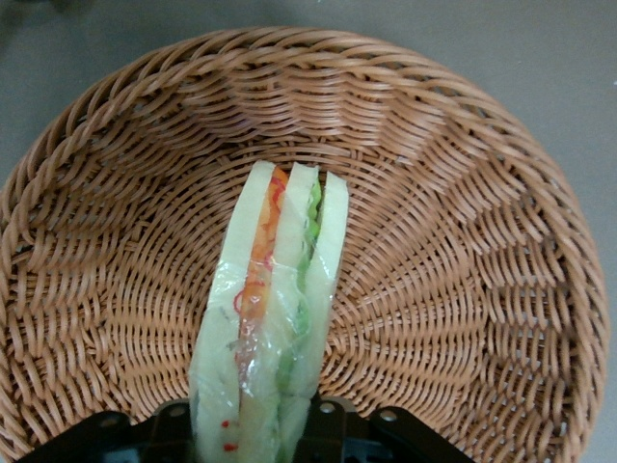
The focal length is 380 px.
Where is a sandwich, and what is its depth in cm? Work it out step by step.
Pixel: (274, 300)
Edge pixels: (206, 305), (328, 328)
Size in the image = sqrt((328 - 206)^2 + (328 - 305)^2) = 124 px
Real size: about 4.7 cm
Distance = focal length * real size / size in the image = 380 * 4.7 / 124 = 14.4 cm
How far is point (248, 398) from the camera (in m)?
0.118
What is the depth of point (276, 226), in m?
0.159
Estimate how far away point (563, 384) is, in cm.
17.6
